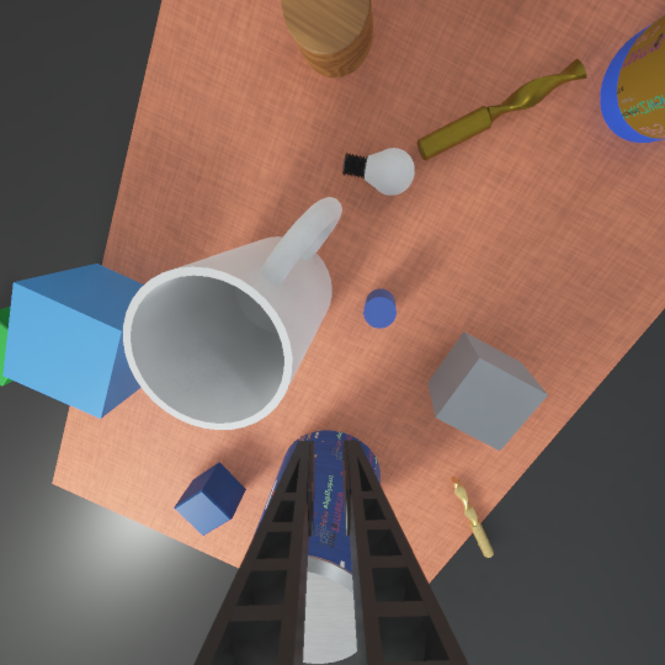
**Question:** In the wrist-mounted camera's picture, how far above or below the tool's aim does the cylinder @ (379, 308) appear in centimeters?
**Answer:** 1.6 cm up

**Question:** State the lateral offset of the drill bit @ (490, 113) with respect to the gripper tips.
1: 8.3 cm right
2: 8.3 cm left
**Answer:** 1

**Question:** Does reaching the bulb mean moving the hand left or right?
1: right
2: left
**Answer:** 1

